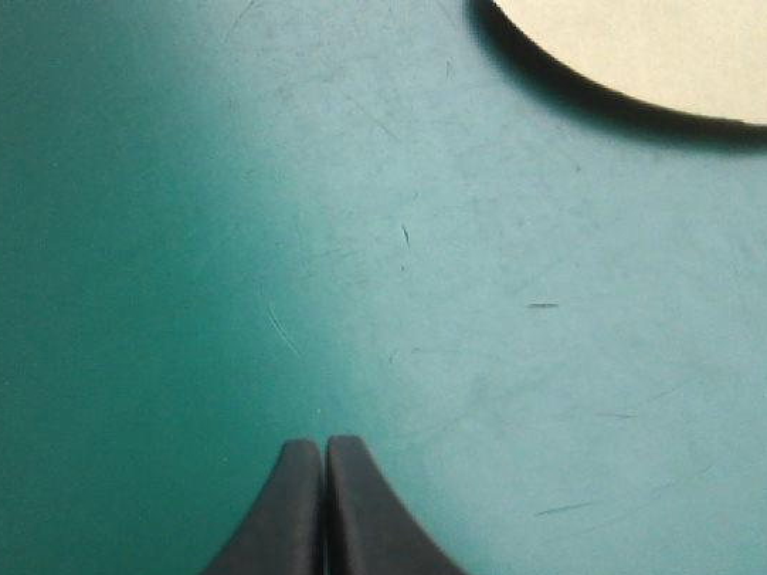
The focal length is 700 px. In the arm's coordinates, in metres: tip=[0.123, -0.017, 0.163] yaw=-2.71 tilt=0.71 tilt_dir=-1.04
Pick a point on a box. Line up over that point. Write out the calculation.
Box: pixel (661, 58)
Going straight down, the gripper lands at: (351, 518)
Error right in the image ≈ 0.114 m
Error up in the image ≈ 0.150 m
Image right, in the arm's axes = (cos(yaw), sin(yaw)) = (cos(-2.71), sin(-2.71)) = (-0.908, -0.418)
Image up, in the arm's axes = (-sin(yaw), cos(yaw)) = (0.418, -0.908)
Move = error right · image right + error up · image up = 0.114 · (-0.908, -0.418) + 0.150 · (0.418, -0.908) = (-0.041, -0.184) m
New position = tip + move = (0.123, -0.017) + (-0.041, -0.184) = (0.082, -0.201) m
Length of the move = √((-0.041)² + (-0.184)²) = 0.189 m
Lined up before moving (within 0.02 m)? 0.189 ≥ 0.02, so no
